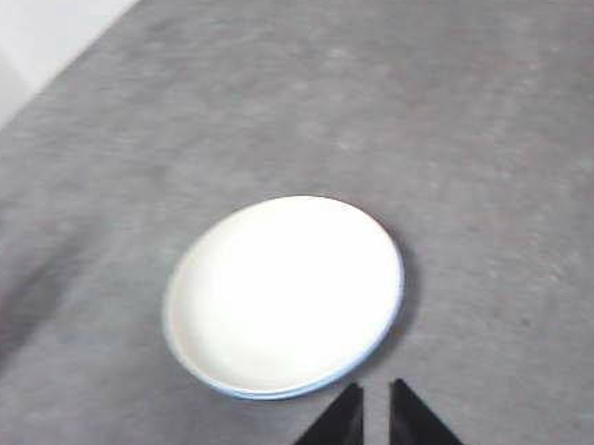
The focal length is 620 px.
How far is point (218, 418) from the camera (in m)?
0.503
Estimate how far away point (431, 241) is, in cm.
56.3
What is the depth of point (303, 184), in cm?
65.1
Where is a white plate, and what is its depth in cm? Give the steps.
Position in the image: (285, 296)
Opposite edges: (201, 378), (366, 214)
Size in pixels = √((366 − 201)² + (378 − 214)²) = 233 px
Physical size ≈ 20.2 cm
Depth = focal length × physical size ÷ size in pixels = 620 × 20.2 ÷ 233 = 53.8 cm
